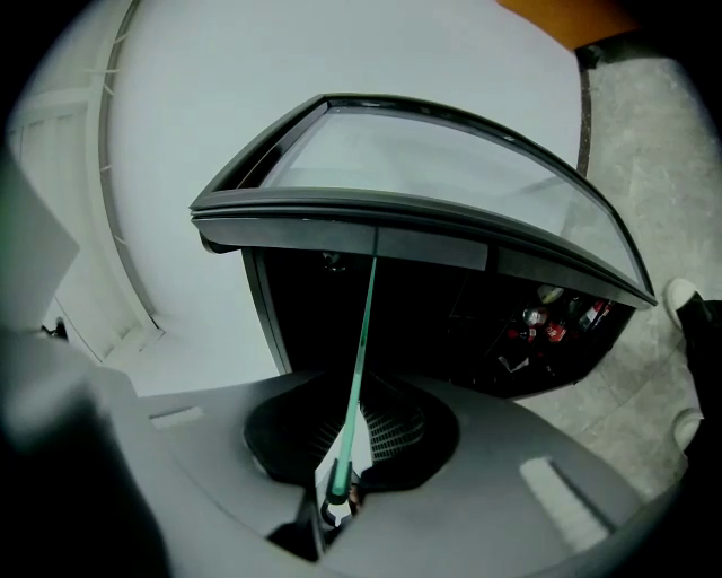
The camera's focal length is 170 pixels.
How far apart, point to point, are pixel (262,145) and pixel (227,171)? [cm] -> About 5.6cm.
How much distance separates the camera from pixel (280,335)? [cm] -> About 24.3cm.
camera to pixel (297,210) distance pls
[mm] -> About 99mm.
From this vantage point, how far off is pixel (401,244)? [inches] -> About 4.9in.
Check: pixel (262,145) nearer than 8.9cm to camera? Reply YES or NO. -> NO.
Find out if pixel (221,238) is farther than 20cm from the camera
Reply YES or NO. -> NO.
